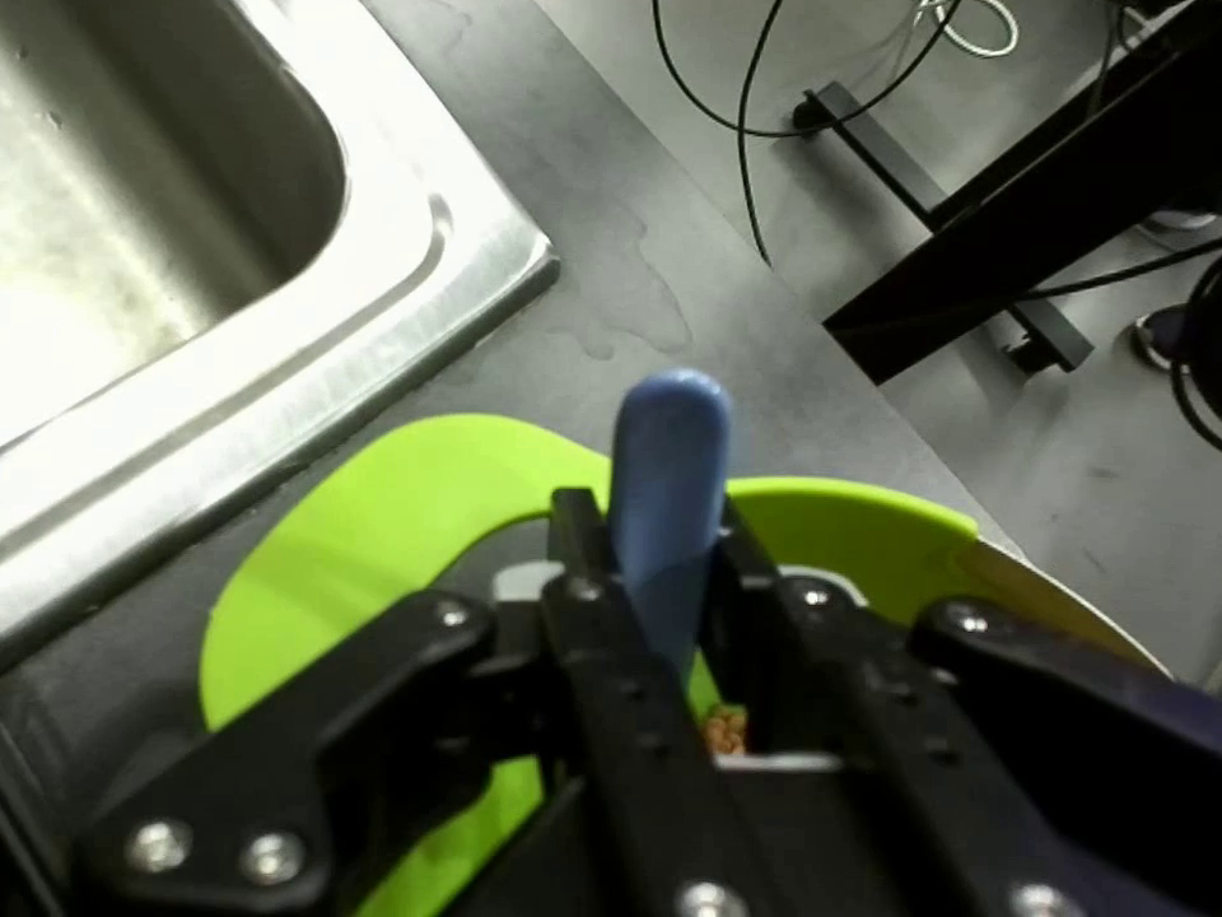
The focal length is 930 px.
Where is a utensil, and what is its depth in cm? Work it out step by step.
Location: (670, 508)
Edge pixels: (610, 521), (721, 529)
Size in the image = sqrt((721 - 610)^2 + (529 - 521)^2) = 111 px
Real size ≈ 1.8 cm
Distance from the camera = focal length * real size / size in the image = 930 * 1.8 / 111 = 15.1 cm
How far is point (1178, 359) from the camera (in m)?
0.501
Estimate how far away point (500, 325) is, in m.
0.280
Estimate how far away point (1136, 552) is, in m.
1.485
